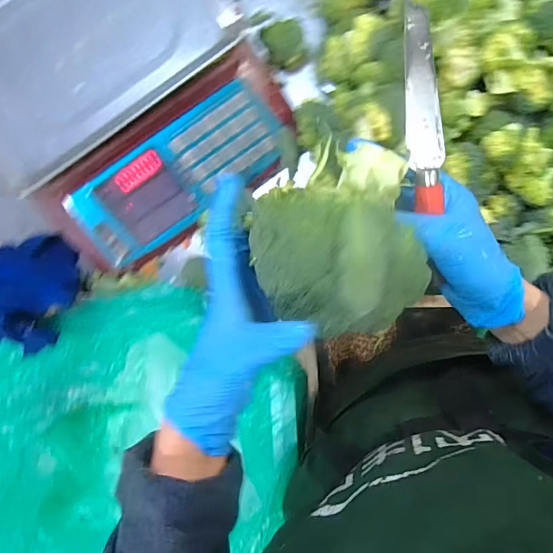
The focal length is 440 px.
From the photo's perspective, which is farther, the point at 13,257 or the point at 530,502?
the point at 13,257

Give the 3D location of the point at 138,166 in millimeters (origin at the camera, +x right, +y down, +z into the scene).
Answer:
(-160, -132, 574)

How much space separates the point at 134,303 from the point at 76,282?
10.7cm

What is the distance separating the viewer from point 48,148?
55.3 cm

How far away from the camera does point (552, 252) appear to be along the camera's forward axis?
1.673 feet

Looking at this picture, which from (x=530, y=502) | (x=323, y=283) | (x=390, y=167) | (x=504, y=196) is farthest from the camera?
(x=504, y=196)

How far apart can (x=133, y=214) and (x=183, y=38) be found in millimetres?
214

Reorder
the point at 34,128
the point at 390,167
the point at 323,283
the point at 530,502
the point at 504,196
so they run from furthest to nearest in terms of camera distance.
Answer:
the point at 34,128, the point at 504,196, the point at 390,167, the point at 323,283, the point at 530,502

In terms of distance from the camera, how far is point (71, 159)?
1.827 feet

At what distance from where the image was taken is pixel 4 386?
0.654m

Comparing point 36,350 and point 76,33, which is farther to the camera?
point 36,350

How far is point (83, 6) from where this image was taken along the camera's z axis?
0.563 metres

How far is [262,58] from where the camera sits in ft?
2.075

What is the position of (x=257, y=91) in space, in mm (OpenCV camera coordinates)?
(-18, -225, 562)

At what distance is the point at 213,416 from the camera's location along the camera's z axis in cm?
32.6

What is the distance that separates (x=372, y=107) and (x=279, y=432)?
0.396 metres

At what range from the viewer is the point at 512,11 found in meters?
0.455

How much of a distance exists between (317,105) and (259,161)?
100 mm

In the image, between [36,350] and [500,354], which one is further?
[36,350]

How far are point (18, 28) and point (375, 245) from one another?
536 mm

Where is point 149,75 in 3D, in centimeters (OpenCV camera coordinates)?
(-14.1, -23.2, 55.4)

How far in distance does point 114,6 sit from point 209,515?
551 millimetres

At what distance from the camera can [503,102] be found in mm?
455
